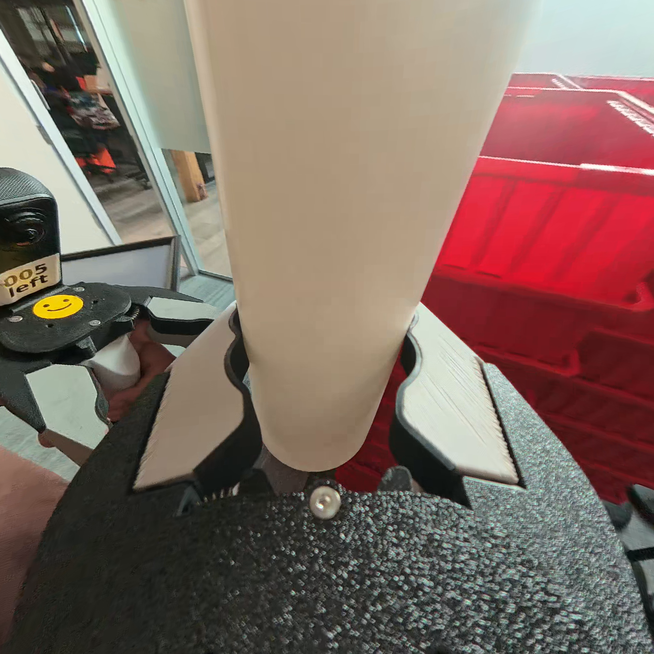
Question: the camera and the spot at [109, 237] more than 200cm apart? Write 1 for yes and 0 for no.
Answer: 1

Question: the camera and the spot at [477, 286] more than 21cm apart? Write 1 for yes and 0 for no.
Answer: 1

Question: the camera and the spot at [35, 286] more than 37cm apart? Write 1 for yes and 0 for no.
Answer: 0

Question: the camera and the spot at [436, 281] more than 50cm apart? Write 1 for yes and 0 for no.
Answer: 0

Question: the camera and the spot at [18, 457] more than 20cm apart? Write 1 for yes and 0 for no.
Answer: 1

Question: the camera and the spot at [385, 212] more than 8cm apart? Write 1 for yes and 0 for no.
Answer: 0

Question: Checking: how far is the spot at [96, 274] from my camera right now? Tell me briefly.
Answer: Somewhere near 61.4cm.

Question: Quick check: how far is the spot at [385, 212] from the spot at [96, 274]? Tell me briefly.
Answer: That's roughly 76.8cm.

